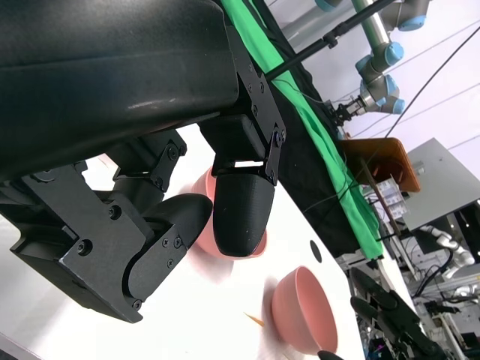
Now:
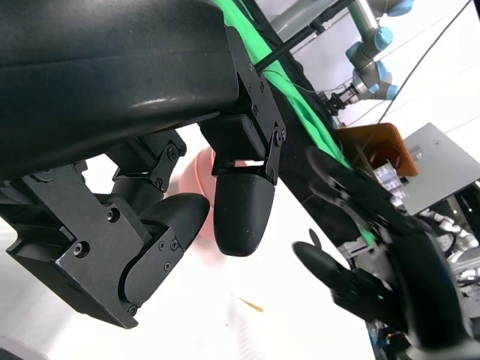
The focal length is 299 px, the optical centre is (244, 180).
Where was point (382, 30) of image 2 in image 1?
[393, 45]
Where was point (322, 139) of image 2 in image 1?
[328, 150]
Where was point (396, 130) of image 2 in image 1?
[401, 145]
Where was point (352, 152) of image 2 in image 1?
[357, 166]
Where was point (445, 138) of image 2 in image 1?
[448, 155]
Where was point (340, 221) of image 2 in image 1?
[340, 233]
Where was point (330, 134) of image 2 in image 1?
[335, 145]
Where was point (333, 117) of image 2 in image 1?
[338, 127]
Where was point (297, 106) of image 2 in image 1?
[304, 116]
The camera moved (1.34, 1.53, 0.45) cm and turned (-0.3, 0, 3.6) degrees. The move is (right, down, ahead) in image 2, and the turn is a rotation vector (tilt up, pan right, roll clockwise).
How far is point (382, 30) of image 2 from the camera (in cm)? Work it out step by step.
In image 1: (393, 45)
Lens distortion: small
With the camera's turn undone = (393, 45) rotated by (0.3, 0, -3.6) degrees = (385, 34)
Disparity in y = 34 - 30 = 4 px, too small to triangulate
Estimated depth: about 118.8 cm
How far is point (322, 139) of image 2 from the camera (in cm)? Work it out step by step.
In image 1: (328, 150)
Lens distortion: small
With the camera's turn undone = (328, 150) rotated by (0.3, 0, -3.6) degrees = (326, 143)
Disparity in x = 326 - 322 = 4 px, too small to triangulate
Estimated depth: about 97.9 cm
